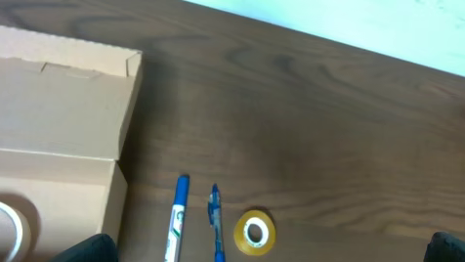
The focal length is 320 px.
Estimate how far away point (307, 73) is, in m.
0.563
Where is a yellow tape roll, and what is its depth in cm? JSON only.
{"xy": [253, 247], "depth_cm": 41.3}
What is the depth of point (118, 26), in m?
0.497
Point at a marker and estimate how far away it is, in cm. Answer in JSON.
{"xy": [175, 234], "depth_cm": 39.7}
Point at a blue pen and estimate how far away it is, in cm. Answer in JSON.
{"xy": [214, 198], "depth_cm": 43.5}
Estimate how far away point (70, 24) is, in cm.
47.7
